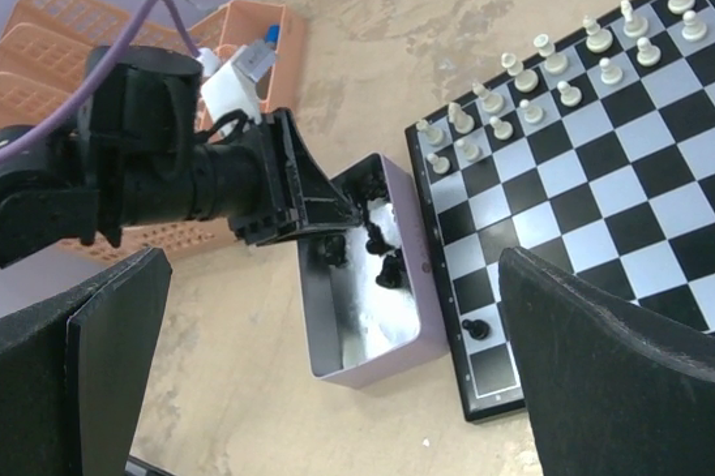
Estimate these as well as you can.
1. how far is the small black-and-white checkered chessboard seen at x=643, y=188 off the gripper centerline, left or right, in inches? Leave out the unit. Positive means left.
-8.5
2. how far is the black pawn seen at x=475, y=327 off the gripper centerline, left or right, in inches? Leave out the unit. Positive means left.
-4.2
3. How far in front of the tool tip does the small black-and-white checkered chessboard sit along the approach axis, ignoring sideways offset, in inches? Leave out the unit.
6.7
4. Determine if the end effector, advanced 2 in along its pointing direction, would still be short of the black pawn seen at x=475, y=327.
Yes
